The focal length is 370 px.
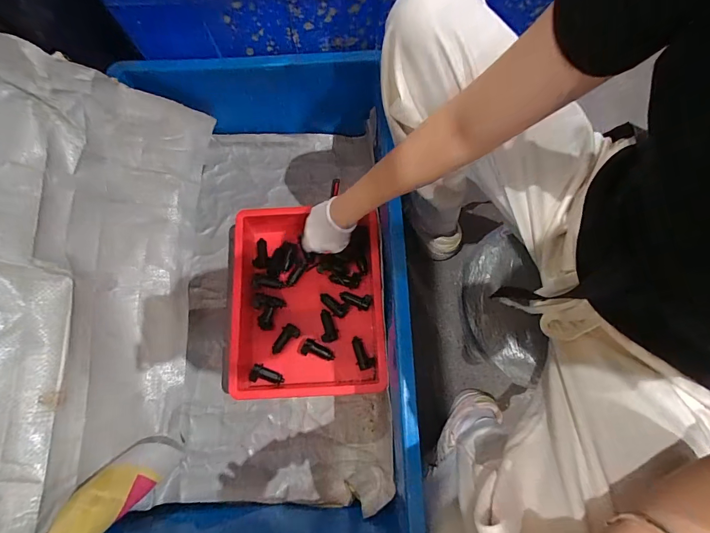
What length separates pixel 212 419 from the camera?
2.233 feet

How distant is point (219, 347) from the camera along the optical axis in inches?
28.63

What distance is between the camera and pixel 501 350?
568 mm

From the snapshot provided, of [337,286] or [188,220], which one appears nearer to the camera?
[188,220]

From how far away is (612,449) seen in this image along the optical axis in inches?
13.41

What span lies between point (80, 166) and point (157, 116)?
140 mm

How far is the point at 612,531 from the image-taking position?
0.254 m

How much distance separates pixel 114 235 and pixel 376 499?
0.586 m

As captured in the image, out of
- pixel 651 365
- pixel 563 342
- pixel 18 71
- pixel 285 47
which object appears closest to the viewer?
pixel 651 365

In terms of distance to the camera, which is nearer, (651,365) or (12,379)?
(651,365)

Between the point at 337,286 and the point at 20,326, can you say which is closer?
the point at 20,326

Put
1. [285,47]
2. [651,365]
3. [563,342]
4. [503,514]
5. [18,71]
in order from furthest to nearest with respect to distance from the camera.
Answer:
[285,47] → [18,71] → [563,342] → [651,365] → [503,514]

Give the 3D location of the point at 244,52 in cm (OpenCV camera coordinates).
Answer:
(-20.1, -38.9, 67.1)

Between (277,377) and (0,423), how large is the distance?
373 millimetres

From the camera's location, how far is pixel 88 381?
1.724 ft

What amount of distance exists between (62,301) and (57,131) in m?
0.243

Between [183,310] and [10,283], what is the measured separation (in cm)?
23.4

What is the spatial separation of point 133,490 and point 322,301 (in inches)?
15.75

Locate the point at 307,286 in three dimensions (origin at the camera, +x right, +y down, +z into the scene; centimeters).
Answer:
(-9.6, 4.0, 74.0)

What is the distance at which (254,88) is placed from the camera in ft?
2.346

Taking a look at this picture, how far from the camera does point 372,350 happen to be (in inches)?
27.67

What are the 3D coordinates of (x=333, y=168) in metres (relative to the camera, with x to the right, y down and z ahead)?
(-0.048, -0.218, 0.821)

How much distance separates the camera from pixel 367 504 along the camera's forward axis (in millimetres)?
590
